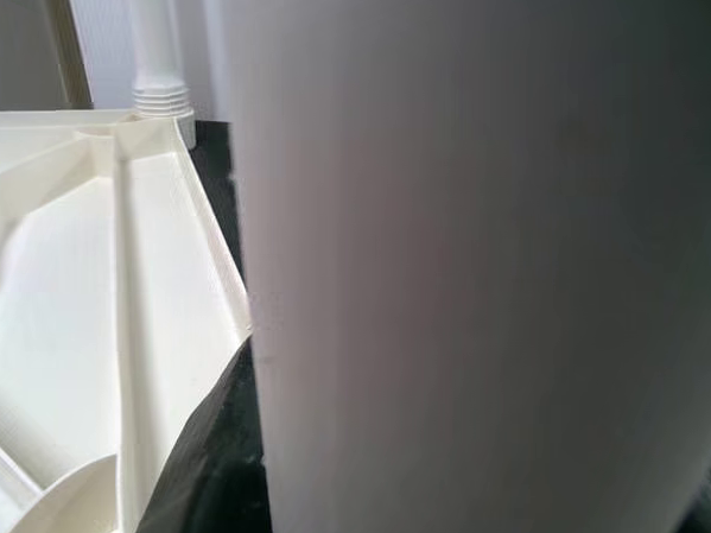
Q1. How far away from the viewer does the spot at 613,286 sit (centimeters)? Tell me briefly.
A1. In this image, the depth of the spot at 613,286 is roughly 5.3cm.

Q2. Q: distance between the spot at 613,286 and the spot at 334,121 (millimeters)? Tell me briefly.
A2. The direct distance between the spot at 613,286 and the spot at 334,121 works out to 36mm.

